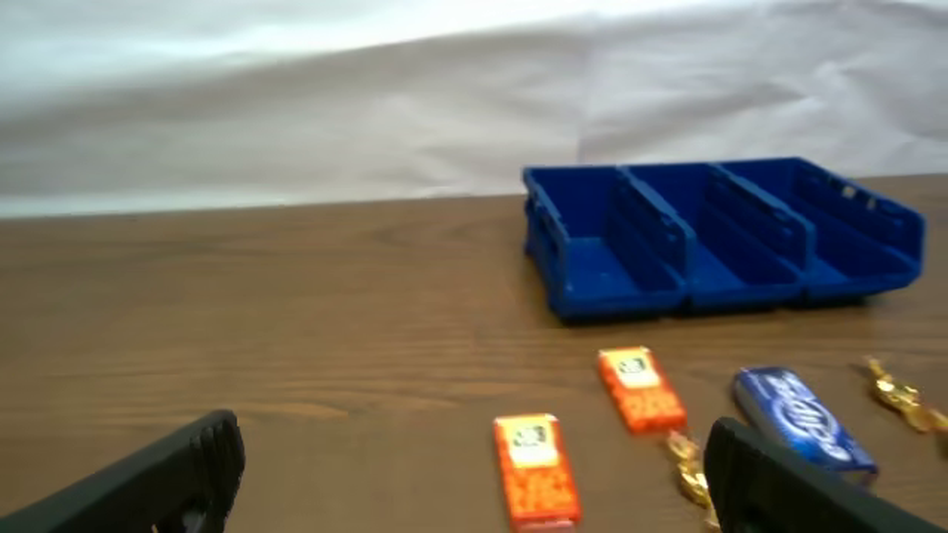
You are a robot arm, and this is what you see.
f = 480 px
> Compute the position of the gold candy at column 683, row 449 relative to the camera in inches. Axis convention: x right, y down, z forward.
(5.1, 4.2, 11.1)
